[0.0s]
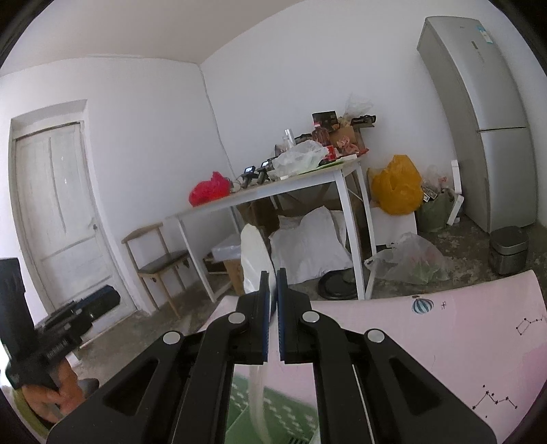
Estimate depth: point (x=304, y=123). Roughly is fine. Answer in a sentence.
Measured from the camera, point (x=304, y=123) is 1.9 m away.
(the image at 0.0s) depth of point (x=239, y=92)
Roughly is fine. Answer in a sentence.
From where the picture was taken, point (x=239, y=92) is about 2.1 m away.
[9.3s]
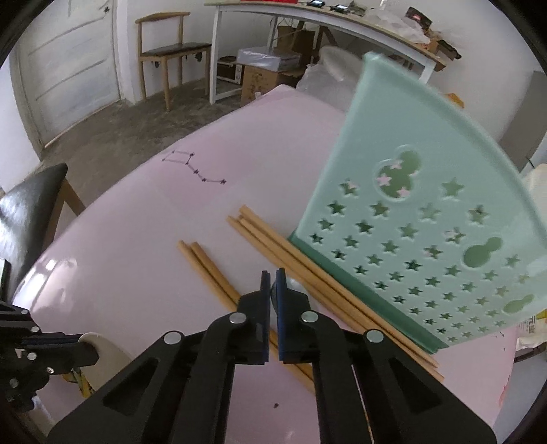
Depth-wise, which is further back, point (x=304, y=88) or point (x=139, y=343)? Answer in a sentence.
Given point (x=304, y=88) and point (x=139, y=343), the farther one from the lens is point (x=304, y=88).
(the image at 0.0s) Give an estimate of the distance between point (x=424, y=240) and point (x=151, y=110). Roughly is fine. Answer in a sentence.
The Euclidean distance from point (x=424, y=240) to point (x=151, y=110) measures 2.6 m.
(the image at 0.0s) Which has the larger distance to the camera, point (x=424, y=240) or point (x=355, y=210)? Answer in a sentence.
Ranking point (x=424, y=240) and point (x=355, y=210) by depth, the farther comes out as point (x=355, y=210).
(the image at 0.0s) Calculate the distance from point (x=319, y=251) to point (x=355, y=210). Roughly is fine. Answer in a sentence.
Point (x=319, y=251) and point (x=355, y=210) sit about 0.4 m from each other.
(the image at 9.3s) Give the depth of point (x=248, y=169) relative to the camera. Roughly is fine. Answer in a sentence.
Point (x=248, y=169) appears at a camera distance of 0.2 m.
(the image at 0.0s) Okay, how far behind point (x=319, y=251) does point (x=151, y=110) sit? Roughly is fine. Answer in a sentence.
The depth gap between point (x=319, y=251) and the farther point (x=151, y=110) is 0.3 m.
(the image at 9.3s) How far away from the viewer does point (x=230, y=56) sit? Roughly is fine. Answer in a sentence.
The camera sees point (x=230, y=56) at a depth of 1.4 m.
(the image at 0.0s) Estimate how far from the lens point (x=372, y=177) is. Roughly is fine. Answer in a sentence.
The depth at point (x=372, y=177) is 1.4 m.
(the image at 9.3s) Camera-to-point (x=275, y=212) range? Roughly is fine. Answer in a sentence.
The camera sees point (x=275, y=212) at a depth of 0.2 m.
